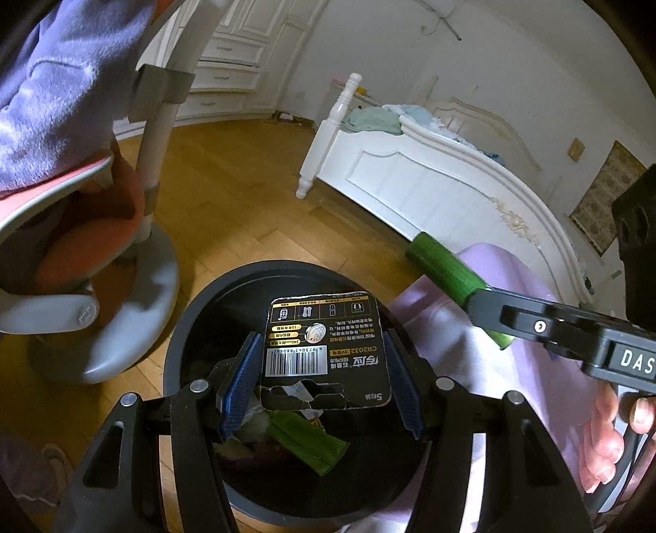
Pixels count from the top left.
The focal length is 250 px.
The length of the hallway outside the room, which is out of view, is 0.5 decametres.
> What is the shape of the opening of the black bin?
The opening of the bin is round.
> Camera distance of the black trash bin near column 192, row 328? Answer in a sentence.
I'd estimate 7 in.
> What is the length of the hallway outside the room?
The hallway is 0.5 decametres long.
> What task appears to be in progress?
A piece of used packaging appears to be going into the trash.
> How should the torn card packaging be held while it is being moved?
Grip it gently by its sides.
